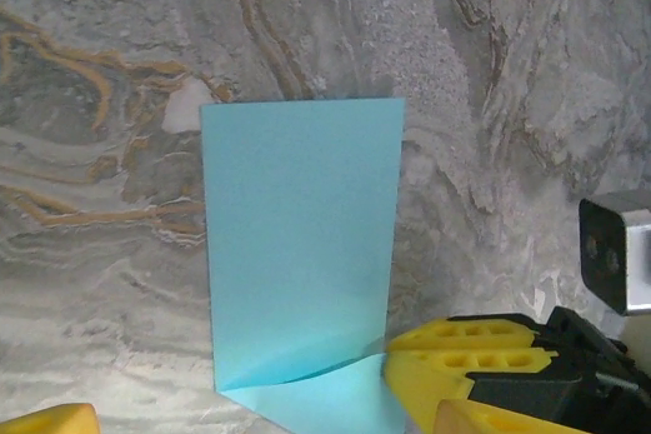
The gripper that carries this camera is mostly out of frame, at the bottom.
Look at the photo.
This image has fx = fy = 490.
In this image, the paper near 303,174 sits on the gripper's right.
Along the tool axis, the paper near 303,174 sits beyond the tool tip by 11.1 centimeters.
